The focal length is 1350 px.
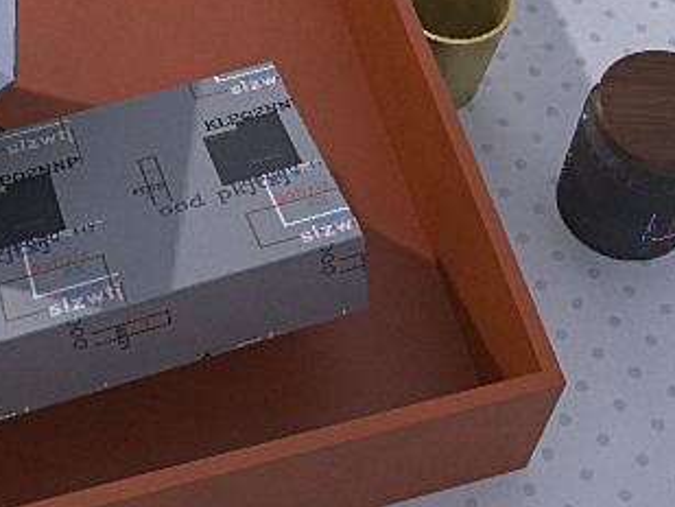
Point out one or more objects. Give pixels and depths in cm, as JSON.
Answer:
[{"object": "jar", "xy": [645, 154], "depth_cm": 74.2}, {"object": "box", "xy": [90, 254], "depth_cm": 68.1}, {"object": "cup", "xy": [459, 12], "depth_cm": 87.4}]

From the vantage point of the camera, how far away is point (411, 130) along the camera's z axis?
2.648 feet

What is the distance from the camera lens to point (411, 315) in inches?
31.84

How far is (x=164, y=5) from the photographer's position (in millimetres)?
914

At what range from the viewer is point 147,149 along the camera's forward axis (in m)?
0.73

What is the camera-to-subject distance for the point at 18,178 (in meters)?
0.72

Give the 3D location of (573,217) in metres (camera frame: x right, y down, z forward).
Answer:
(0.145, -0.022, 0.826)

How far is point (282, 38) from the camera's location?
35.64 inches

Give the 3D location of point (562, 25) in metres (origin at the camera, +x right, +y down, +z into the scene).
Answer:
(0.156, -0.158, 0.926)

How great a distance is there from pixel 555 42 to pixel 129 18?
29.1 cm

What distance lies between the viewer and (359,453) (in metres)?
0.67

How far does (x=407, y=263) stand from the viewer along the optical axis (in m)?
0.83
